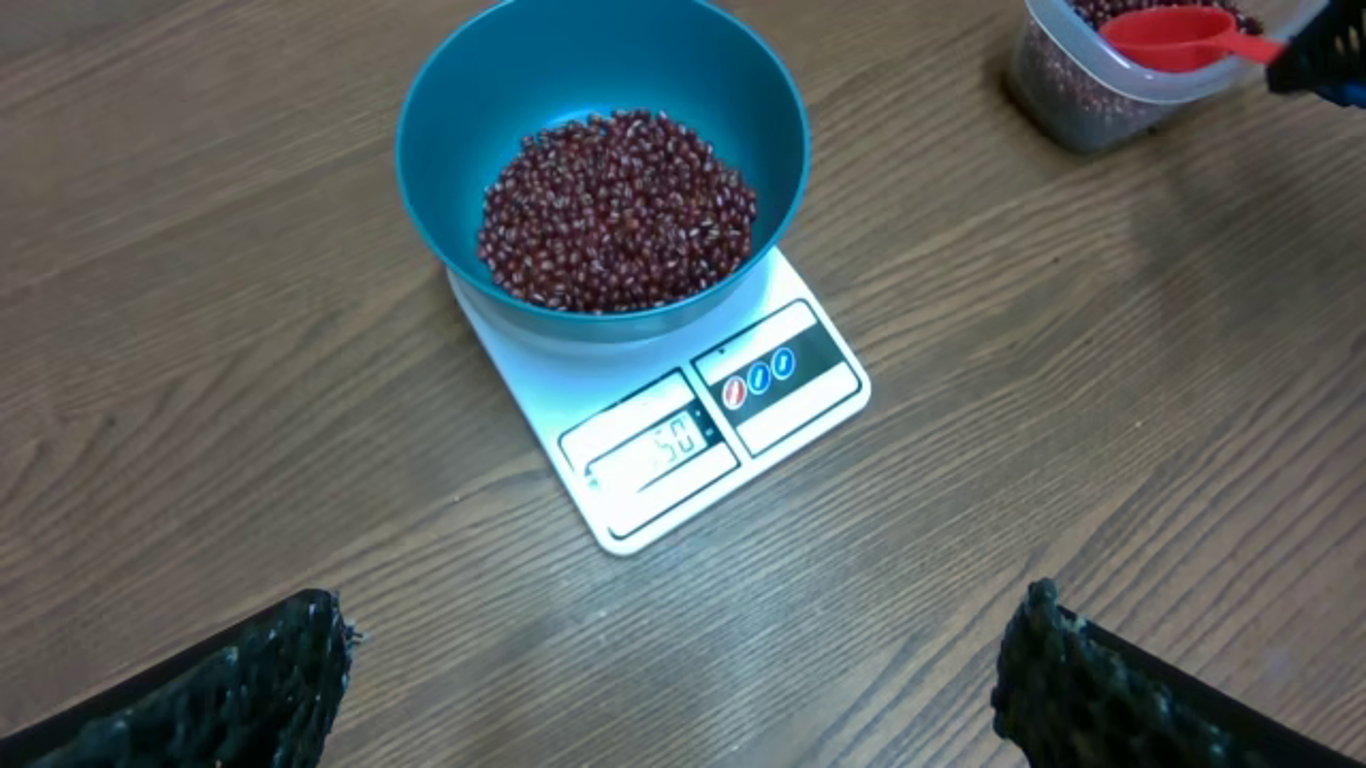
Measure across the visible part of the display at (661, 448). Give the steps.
True span ≈ 5.3 cm
Edge pixels: (598, 486), (697, 427)
Span in pixels = √((697 − 598)² + (486 − 427)²) = 115 px
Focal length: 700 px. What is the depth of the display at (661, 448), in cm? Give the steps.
Distance from the camera = focal length × true span / span in pixels = 700 × 5.3 / 115 = 32.3 cm
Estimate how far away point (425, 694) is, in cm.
29.8
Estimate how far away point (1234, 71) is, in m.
0.35
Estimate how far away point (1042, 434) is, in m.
0.35
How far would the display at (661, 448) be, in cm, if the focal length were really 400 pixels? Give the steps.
Distance from the camera = focal length × true span / span in pixels = 400 × 5.3 / 115 = 18.4 cm
